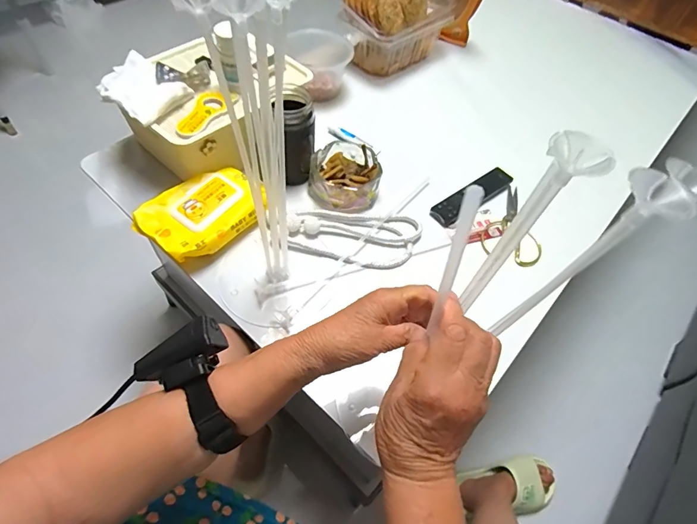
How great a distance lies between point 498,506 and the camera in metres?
0.693

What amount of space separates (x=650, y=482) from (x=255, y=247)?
2.783ft

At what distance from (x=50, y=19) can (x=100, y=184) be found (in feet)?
5.313

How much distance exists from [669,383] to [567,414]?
0.244 metres

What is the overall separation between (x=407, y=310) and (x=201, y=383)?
0.183 meters

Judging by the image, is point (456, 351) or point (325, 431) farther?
point (325, 431)

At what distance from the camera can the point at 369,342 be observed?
325 mm

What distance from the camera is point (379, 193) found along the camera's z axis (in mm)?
661

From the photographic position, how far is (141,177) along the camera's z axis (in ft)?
2.213

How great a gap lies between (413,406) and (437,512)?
2.79 inches

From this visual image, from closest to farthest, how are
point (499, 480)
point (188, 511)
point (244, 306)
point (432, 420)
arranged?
point (432, 420) < point (188, 511) < point (244, 306) < point (499, 480)

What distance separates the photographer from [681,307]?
114.8cm

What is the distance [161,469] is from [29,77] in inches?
81.68

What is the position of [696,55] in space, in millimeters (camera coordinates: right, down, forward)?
(837, -496, 968)

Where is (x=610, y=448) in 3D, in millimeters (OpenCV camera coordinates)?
(608, 433, 933)

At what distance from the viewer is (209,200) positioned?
57.0 centimetres

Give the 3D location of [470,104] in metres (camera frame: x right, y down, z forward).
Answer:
(0.263, -0.339, 0.865)

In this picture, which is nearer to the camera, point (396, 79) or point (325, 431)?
point (396, 79)

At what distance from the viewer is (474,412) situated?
27.8cm

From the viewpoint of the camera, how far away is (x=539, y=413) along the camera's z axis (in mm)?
1040

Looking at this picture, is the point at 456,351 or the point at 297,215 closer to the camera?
the point at 456,351

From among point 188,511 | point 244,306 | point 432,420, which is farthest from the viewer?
point 244,306

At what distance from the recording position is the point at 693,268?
121.7cm
